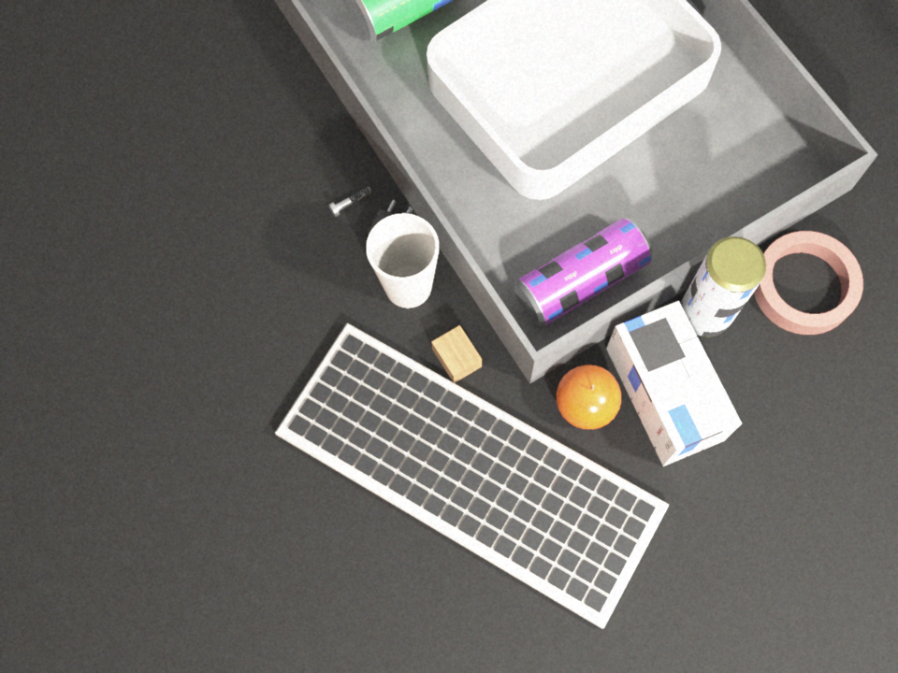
Operator: Which is farther away in this picture, the bin near x=567, y=80 or the point at x=524, y=345?
Robot: the bin near x=567, y=80
Operator: Which is farther away in this picture, the can near x=723, y=285 or the point at x=54, y=143?
Robot: the point at x=54, y=143
Operator: Please report the distance between the lens and the block near x=456, y=354. A rough figure will do.
Robot: 103 cm
Operator: What's the camera's distance to the box near x=672, y=383? A rough figure will do.
Robot: 97 cm
Operator: What's the distance from my viewpoint to the point at x=685, y=317? A rough figure will do.
Robot: 99 cm
